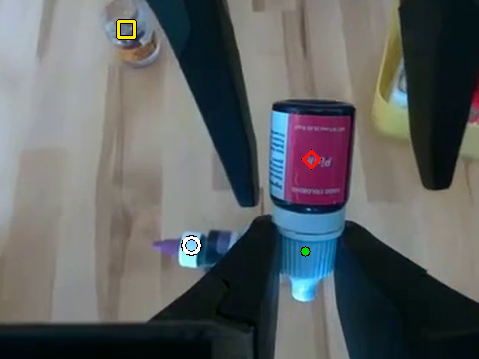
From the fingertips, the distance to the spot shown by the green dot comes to 1.6 centimetres.
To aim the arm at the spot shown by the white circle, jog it 6.8 centimetres left and 11.3 centimetres down.
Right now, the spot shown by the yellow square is 32.3 centimetres from the gripper tips.
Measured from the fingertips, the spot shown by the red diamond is 2.9 centimetres away.
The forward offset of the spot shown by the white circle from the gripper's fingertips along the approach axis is 18.3 centimetres.
